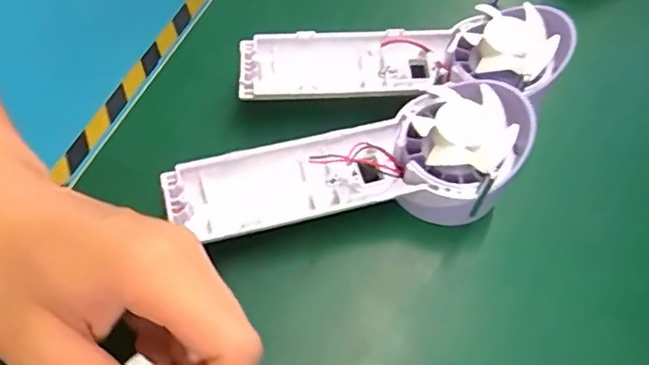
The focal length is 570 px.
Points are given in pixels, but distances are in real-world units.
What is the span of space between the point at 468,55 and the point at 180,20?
119.7cm

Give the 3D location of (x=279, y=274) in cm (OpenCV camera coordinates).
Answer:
(-2.3, 4.7, 28.7)

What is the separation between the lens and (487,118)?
0.896ft

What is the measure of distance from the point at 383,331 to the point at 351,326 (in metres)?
0.016

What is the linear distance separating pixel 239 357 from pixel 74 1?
2.284 meters

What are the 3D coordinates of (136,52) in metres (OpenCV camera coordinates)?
(-0.669, -0.465, 2.012)

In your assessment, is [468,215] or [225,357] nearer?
[225,357]

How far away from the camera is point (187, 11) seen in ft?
4.503

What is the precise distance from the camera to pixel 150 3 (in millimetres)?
2049

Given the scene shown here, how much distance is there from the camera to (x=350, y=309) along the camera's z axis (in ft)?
0.914

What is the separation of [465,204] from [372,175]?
0.156ft

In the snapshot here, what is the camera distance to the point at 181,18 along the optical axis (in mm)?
1387

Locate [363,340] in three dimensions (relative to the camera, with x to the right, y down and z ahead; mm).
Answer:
(19, 77, 276)

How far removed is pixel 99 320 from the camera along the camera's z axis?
20.2 centimetres

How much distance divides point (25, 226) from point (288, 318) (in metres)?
0.129

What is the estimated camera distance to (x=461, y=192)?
267mm

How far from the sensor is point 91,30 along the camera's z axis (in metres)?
2.135

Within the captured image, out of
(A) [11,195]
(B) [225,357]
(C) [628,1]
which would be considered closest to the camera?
(B) [225,357]

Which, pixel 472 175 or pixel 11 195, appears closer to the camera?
pixel 11 195

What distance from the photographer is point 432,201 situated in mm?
275

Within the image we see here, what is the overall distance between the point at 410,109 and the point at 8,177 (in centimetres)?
18.7

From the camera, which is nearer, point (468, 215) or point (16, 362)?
point (16, 362)

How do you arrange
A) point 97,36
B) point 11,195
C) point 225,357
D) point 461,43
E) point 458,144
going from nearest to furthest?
point 225,357 → point 11,195 → point 458,144 → point 461,43 → point 97,36
